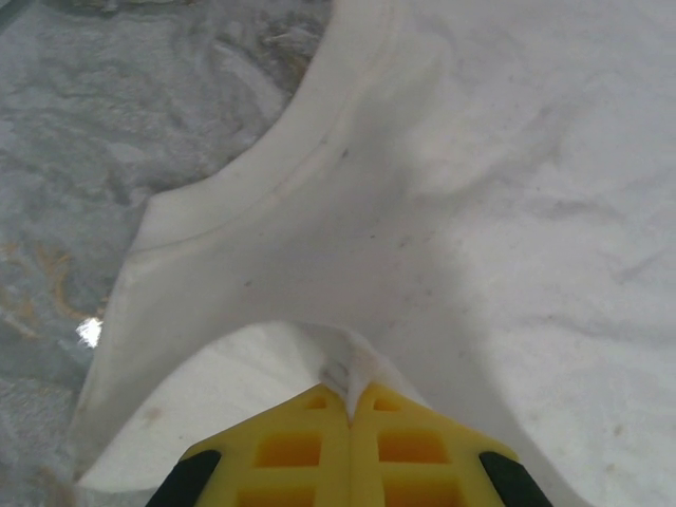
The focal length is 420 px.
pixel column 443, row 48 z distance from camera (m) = 0.197
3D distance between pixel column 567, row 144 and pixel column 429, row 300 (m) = 0.109
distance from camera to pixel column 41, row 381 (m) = 0.191
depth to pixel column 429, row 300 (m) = 0.216
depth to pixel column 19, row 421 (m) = 0.193
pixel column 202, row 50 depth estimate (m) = 0.181
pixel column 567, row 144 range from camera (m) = 0.215
